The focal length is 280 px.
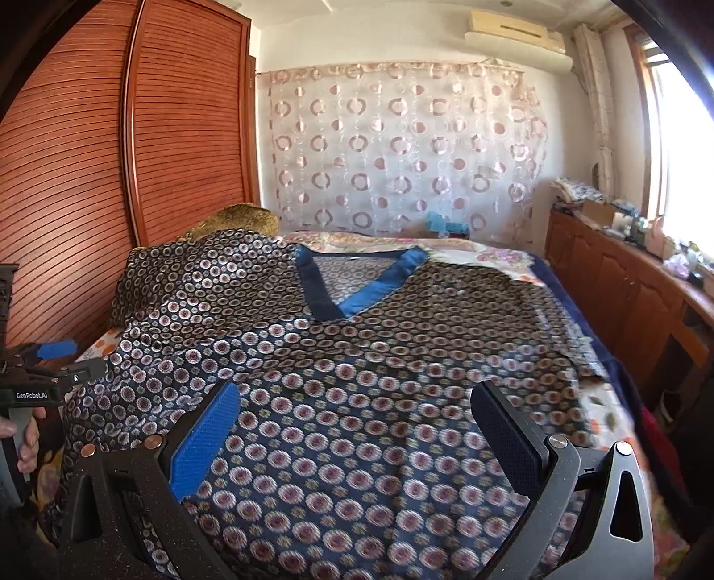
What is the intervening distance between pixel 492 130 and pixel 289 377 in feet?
6.962

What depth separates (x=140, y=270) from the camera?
31.2 centimetres

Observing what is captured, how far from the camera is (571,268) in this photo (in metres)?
1.424

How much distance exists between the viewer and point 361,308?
1.073ft

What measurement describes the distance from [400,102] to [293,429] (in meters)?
2.111

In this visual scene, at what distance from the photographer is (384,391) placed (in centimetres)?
21.9

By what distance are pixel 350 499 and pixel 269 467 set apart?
0.059 meters

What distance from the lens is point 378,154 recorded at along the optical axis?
181.4 centimetres

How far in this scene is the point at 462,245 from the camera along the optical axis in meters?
1.391

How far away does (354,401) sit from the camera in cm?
21.1

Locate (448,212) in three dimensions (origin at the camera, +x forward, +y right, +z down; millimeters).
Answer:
(1923, 704, -689)

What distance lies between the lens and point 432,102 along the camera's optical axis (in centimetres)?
154.1

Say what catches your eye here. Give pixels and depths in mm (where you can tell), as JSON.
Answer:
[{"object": "low wooden cabinet", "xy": [625, 285]}, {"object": "blue V-neck band", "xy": [357, 285]}, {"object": "patterned garment", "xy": [357, 357], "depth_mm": 252}, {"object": "wooden slatted wardrobe", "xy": [133, 178], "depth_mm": 569}]

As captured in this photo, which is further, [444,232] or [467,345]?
[444,232]

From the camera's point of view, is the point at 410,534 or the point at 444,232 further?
the point at 444,232

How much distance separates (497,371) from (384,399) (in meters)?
0.116

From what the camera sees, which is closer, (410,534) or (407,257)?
(410,534)

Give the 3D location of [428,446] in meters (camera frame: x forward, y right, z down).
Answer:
(0.172, 0.052, 0.101)
